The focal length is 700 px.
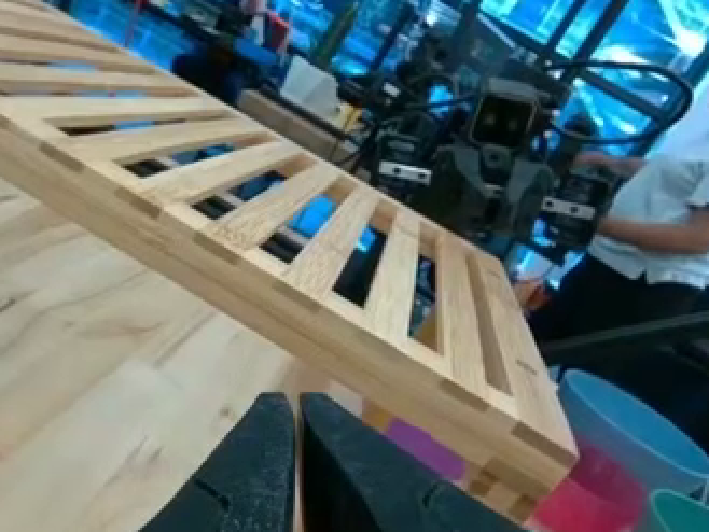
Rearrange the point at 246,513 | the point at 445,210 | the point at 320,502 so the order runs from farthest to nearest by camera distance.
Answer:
the point at 445,210
the point at 320,502
the point at 246,513

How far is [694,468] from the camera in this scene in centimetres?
72.1

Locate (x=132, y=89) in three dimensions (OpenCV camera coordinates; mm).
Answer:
(-110, -88, 338)

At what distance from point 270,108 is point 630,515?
167.7 centimetres

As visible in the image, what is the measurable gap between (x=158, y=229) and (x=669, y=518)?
515mm

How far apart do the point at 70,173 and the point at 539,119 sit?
46.7cm

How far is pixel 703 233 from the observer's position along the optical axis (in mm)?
2223

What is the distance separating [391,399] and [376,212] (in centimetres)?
19.4

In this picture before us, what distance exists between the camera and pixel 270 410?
95 mm

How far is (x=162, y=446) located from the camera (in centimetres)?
38.1

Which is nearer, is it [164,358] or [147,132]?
[147,132]

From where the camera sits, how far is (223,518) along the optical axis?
2.50 inches

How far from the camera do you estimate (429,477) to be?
77mm

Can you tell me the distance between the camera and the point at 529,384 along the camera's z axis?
9.29 inches

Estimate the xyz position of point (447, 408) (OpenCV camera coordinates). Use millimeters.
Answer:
(25, 40, 202)

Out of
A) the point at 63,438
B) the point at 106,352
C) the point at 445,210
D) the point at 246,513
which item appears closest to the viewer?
the point at 246,513

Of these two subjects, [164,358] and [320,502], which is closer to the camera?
[320,502]

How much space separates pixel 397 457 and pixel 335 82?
7.414ft

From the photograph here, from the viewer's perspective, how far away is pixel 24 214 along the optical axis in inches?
21.46

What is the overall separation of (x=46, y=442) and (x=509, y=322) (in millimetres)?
230

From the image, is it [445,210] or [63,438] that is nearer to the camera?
[63,438]

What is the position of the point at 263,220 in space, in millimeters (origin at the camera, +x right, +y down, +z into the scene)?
(-33, -16, 253)

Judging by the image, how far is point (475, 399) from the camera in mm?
202
